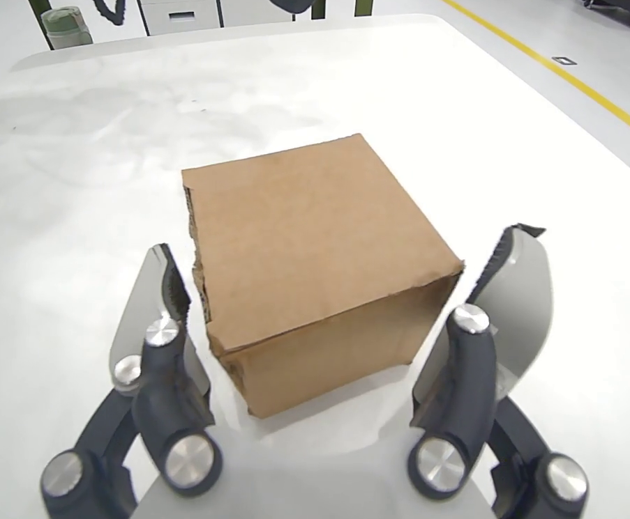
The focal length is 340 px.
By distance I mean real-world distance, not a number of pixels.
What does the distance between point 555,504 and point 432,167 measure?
0.751 ft

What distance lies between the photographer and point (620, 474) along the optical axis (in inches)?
5.28

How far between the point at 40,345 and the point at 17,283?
0.053 m

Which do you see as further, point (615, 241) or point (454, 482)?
point (615, 241)

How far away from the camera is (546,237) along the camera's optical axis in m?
0.209

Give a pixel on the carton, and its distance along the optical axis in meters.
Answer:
(298, 226), 0.115 meters

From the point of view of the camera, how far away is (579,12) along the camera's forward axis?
97.53 inches

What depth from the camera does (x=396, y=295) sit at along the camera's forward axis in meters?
0.105

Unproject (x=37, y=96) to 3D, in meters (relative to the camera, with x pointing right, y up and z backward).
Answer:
(-0.308, 0.179, -0.347)

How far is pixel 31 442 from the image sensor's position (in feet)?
0.496

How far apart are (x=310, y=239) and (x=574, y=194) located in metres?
0.232

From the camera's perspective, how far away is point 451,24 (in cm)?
219.9

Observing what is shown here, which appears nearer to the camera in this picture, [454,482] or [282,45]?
[454,482]

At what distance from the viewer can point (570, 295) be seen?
185mm

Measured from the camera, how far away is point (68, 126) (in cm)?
30.6

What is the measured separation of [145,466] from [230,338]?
93 millimetres

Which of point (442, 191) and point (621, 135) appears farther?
point (621, 135)

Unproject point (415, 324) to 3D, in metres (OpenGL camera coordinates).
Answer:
(0.037, -0.025, -0.129)
